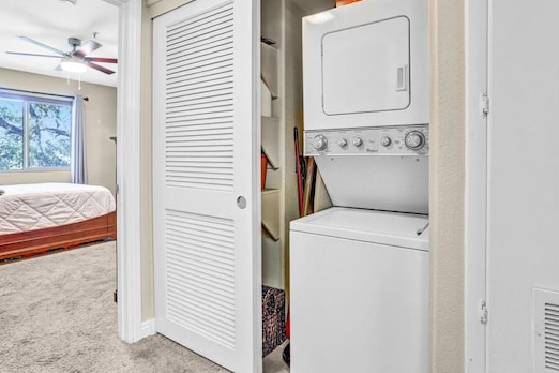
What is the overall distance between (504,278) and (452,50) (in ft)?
2.45

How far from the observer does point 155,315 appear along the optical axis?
2349 millimetres

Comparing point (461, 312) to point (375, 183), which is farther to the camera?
point (375, 183)

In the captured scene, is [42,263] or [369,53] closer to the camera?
[369,53]

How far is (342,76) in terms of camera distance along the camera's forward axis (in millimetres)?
1745

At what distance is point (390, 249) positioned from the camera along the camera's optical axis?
148cm

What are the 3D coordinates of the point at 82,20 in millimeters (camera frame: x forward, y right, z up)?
(3473, -1949, 1637)

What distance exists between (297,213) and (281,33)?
1.12 m

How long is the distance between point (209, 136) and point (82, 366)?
1.47 metres

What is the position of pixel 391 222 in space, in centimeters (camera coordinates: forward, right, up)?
(174, 53, -17)

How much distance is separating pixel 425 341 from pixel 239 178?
1.10m

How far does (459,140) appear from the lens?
4.04 ft

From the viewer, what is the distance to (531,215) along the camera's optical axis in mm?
1107

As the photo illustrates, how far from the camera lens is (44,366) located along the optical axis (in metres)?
1.94

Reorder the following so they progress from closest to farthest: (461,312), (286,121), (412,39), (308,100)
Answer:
(461,312) < (412,39) < (308,100) < (286,121)

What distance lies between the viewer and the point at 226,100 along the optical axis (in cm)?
192

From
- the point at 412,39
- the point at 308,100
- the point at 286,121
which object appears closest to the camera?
the point at 412,39

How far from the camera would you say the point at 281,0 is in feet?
7.24

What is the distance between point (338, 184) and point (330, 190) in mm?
78

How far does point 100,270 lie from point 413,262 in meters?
3.34

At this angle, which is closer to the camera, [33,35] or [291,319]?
[291,319]

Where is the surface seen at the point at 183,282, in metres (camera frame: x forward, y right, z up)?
(2.17, -0.59, -0.59)

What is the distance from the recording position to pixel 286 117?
2.22 metres
